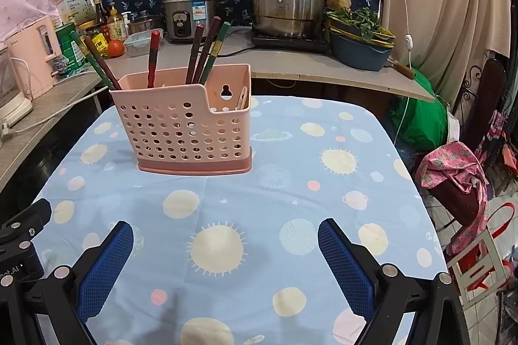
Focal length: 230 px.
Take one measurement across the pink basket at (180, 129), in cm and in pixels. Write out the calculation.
Real size: about 15.9 cm
Opposite edges: (179, 67), (185, 174)
Apparent size = sqrt((185 - 179)^2 + (174 - 67)^2) = 107 px
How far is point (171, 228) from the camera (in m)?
0.279
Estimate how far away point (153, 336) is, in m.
0.177
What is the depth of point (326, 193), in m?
0.300
